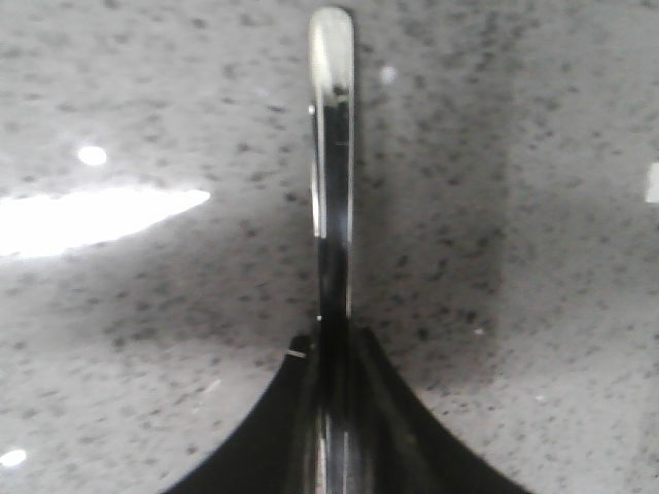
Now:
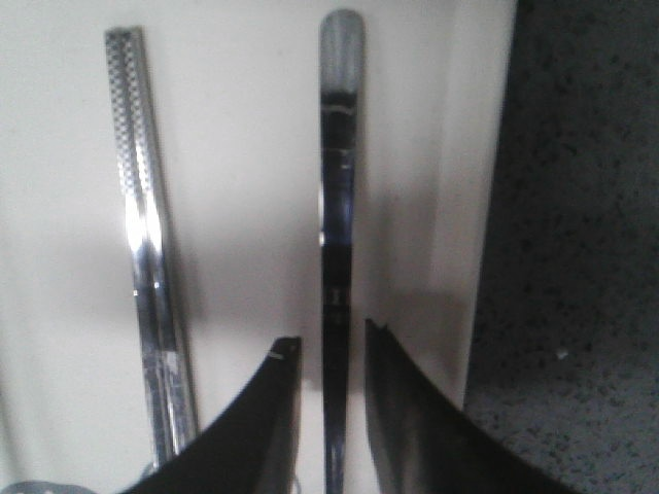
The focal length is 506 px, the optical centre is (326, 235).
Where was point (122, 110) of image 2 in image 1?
out of view
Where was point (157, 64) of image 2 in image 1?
out of view
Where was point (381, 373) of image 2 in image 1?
on the gripper
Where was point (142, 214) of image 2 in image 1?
out of view
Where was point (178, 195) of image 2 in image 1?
out of view
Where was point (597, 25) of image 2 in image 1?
out of view
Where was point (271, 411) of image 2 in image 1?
on the gripper
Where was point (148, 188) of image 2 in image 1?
out of view
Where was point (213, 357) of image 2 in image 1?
out of view
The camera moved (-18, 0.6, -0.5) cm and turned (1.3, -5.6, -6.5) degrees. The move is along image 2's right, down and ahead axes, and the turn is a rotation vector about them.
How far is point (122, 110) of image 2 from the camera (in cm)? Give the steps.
Same point in image 1: out of view, so can't triangulate
Depth by eye: about 11.4 cm
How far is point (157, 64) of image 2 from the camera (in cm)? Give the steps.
Same point in image 1: out of view, so can't triangulate
Depth by eye: about 11.2 cm
